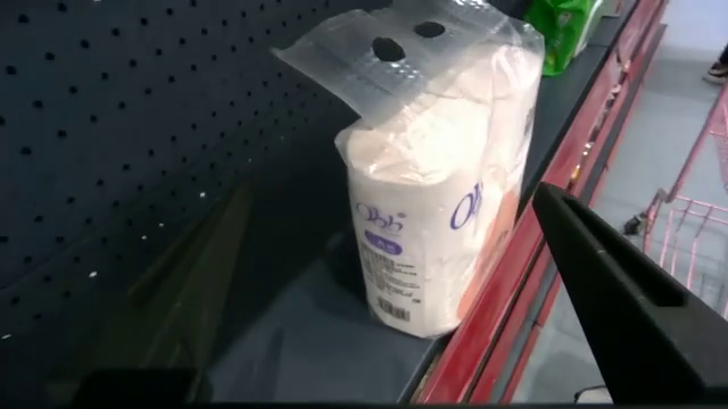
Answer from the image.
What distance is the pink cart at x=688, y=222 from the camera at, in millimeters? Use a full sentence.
The z-distance from the camera to the pink cart at x=688, y=222 is 1450 millimeters.
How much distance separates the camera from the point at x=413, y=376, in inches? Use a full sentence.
In camera coordinates, the point at x=413, y=376 has a depth of 10.1 inches.
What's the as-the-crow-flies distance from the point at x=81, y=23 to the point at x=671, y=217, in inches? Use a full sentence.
Between the point at x=81, y=23 and the point at x=671, y=217, the distance is 73.3 inches.
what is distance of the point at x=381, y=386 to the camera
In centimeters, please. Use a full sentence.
From the lens, the point at x=381, y=386 is about 25.5 centimeters away.
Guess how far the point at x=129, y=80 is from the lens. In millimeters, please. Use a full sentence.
From where the picture was taken, the point at x=129, y=80 is about 293 millimeters away.
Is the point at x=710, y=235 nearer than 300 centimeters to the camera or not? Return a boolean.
true
